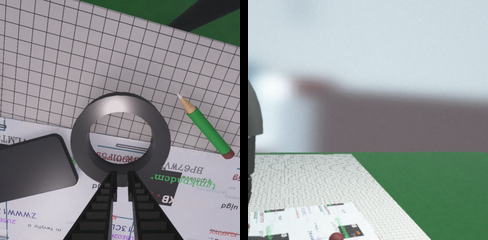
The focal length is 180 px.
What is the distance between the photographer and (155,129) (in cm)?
18.7

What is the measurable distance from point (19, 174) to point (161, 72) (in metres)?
0.21

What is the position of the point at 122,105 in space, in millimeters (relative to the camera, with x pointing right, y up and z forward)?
(2, 14, 179)

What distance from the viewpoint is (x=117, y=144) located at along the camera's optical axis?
21.9 cm

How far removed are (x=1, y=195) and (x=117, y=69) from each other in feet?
0.73

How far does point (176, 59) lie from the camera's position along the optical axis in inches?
7.47

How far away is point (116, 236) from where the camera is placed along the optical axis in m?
0.27

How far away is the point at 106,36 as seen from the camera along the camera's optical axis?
0.18m

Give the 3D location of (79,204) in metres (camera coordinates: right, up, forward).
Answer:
(-0.056, -0.118, 0.247)

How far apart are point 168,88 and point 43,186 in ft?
0.65

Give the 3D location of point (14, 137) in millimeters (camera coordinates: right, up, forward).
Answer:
(-130, -22, 217)

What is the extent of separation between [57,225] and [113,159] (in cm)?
13.9

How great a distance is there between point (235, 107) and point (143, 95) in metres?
0.11

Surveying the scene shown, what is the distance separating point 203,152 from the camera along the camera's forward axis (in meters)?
0.22

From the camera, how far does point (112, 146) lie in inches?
8.65

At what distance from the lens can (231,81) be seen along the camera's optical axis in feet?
0.65

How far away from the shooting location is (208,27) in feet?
3.31
